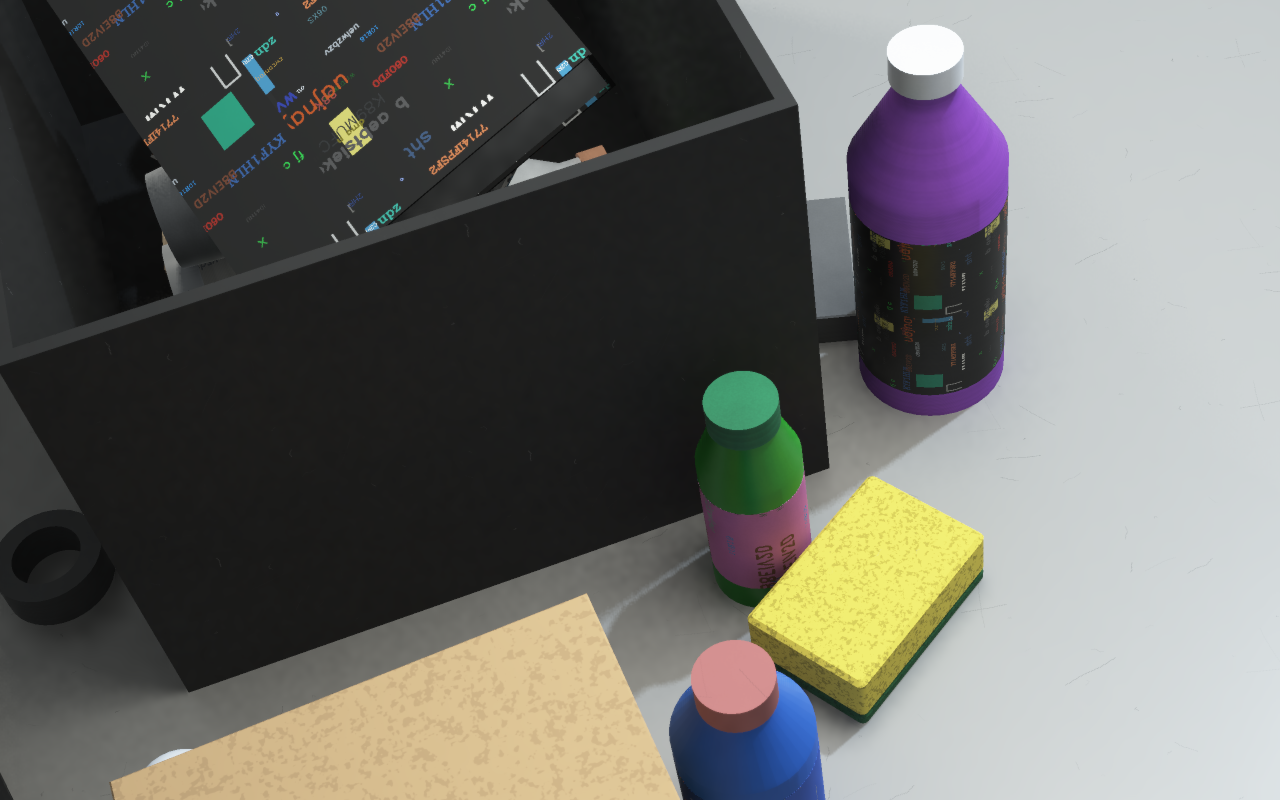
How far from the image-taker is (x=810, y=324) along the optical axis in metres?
0.802

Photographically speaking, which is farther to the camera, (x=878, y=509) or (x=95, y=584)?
(x=95, y=584)

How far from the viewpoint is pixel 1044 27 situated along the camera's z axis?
104.7 cm

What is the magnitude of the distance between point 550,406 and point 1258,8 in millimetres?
490

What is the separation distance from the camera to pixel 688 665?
2.696 feet

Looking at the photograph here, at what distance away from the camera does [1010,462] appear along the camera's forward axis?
867 millimetres

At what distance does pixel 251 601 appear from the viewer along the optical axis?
814mm

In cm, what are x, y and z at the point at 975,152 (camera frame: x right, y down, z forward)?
(13.6, -10.0, 78.5)

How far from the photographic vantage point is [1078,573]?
0.826m

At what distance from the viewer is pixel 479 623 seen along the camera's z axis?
2.785 ft

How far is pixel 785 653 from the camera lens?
2.606 feet

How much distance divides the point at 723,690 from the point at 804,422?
0.655ft

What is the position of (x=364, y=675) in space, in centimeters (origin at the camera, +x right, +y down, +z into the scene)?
(-11.9, 11.9, 83.9)

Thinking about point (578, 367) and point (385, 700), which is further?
point (578, 367)

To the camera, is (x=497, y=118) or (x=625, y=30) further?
(x=625, y=30)

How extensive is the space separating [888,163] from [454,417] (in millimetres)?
203

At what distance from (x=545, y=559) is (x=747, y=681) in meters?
0.201

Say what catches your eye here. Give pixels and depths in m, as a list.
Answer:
- sponge (868, 597): 0.795 m
